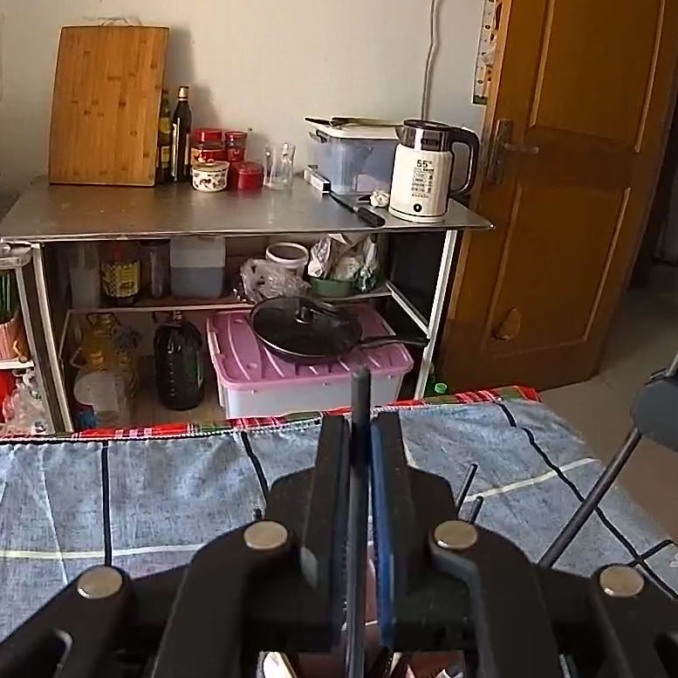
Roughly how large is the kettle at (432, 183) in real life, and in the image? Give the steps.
Physical span ≈ 24.1 cm
Opposite edges: (429, 220), (439, 123)
Apparent span = √((439 − 429)² + (220 − 123)²) = 98 px
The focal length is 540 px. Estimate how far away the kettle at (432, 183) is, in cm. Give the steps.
Distance from the camera = focal length × physical span ÷ apparent span = 540 × 24.1 ÷ 98 = 132.8 cm
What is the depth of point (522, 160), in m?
1.470
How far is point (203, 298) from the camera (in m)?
1.516
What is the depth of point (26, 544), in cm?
39.0
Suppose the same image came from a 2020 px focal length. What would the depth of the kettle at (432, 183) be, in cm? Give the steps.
Distance from the camera = focal length × physical span ÷ apparent span = 2020 × 24.1 ÷ 98 = 496.8 cm
